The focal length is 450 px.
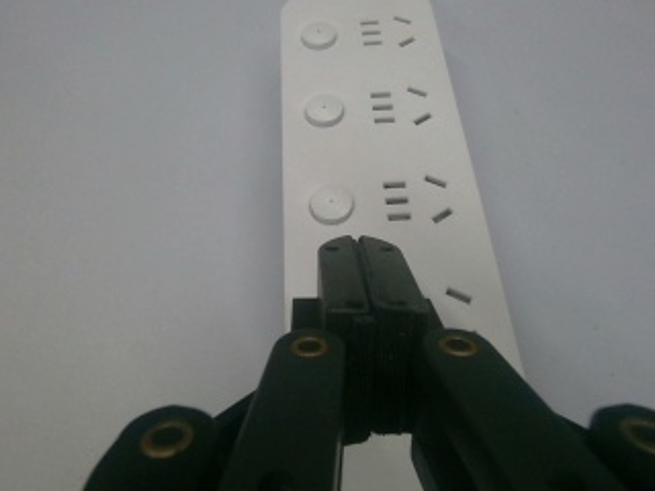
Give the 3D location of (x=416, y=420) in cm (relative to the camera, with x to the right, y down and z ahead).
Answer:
(1.5, 2.9, 7.4)

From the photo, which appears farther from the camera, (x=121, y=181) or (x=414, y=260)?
(x=121, y=181)

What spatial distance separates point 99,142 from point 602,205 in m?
0.22

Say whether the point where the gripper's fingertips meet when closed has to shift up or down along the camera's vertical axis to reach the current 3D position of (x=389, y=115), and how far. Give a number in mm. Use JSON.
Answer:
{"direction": "up", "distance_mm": 55}

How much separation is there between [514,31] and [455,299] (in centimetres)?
17.0

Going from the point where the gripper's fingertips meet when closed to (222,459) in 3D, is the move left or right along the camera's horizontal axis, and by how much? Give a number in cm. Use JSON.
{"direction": "left", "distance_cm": 1.7}

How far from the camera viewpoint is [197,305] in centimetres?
16.7

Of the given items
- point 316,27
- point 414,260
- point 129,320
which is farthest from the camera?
point 316,27

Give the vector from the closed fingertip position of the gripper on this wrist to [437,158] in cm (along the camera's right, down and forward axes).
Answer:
(3.5, -3.7, 4.5)

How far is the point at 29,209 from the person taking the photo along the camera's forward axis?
0.19m

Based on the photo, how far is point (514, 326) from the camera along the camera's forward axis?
163mm

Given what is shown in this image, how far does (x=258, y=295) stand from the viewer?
0.17m

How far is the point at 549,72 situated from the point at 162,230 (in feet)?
0.64

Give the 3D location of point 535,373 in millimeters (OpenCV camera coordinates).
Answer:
(71, 44, 156)

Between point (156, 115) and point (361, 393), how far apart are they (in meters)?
0.18

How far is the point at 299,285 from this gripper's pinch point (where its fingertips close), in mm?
20

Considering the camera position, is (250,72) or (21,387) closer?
(21,387)

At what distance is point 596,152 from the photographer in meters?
0.20

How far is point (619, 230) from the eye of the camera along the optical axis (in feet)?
0.59

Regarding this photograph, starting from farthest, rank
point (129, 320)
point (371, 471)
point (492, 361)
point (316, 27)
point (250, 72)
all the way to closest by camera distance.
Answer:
1. point (250, 72)
2. point (316, 27)
3. point (129, 320)
4. point (371, 471)
5. point (492, 361)

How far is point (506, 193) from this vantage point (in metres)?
0.19

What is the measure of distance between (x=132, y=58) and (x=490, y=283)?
8.20 inches

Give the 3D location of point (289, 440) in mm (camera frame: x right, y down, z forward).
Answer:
(-5, 23, 52)

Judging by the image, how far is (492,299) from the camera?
0.14 meters

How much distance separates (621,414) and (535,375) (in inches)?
4.12

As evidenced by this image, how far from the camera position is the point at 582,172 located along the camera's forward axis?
0.633 feet

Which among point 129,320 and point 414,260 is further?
point 129,320
